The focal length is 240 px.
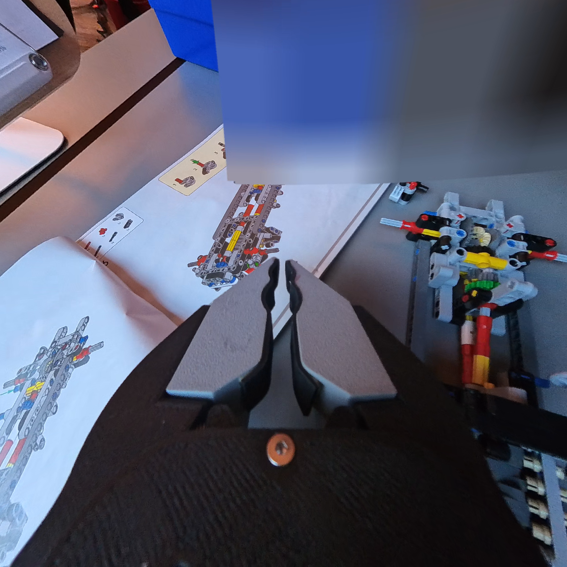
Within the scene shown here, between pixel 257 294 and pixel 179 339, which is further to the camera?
pixel 257 294

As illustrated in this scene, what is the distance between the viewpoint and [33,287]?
174 mm

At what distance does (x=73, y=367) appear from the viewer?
0.464ft

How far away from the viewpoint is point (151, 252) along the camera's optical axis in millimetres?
198

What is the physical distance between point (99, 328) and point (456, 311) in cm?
23.0

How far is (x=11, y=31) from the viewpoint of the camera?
0.20 m

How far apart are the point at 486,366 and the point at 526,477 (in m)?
0.05

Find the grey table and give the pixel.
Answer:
[368, 306]

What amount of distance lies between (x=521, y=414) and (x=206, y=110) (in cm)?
38.2

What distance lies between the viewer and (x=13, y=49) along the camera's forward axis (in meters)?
0.20

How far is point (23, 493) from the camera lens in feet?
0.39

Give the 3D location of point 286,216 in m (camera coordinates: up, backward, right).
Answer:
(0.060, -0.211, 0.002)

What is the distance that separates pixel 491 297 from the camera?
0.458 feet

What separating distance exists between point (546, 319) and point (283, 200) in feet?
0.70

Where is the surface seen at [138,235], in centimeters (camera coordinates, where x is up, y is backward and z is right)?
(4.2, -20.7, -12.6)

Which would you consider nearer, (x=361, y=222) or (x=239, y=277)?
(x=239, y=277)

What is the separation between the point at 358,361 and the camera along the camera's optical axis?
2.88 inches

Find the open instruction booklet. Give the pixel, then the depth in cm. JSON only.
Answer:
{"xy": [172, 245], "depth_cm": 20.1}

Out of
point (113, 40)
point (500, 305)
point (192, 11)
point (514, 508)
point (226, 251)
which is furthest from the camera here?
point (113, 40)
